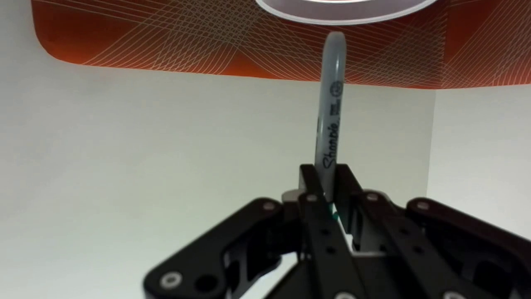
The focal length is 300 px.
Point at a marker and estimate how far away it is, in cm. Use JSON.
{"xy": [334, 50], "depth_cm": 14.7}
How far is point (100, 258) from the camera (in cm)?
93.2
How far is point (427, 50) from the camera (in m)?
0.960
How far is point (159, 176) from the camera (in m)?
0.943
